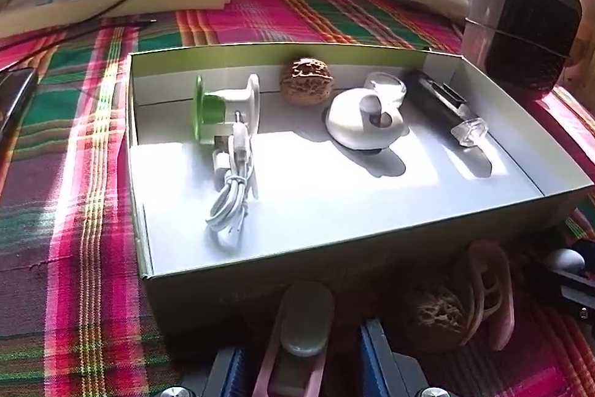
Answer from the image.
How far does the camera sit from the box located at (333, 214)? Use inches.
6.7 in.
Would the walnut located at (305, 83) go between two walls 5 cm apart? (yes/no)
Yes.
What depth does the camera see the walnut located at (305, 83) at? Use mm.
205 mm.
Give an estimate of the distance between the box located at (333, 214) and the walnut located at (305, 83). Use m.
0.085 m.
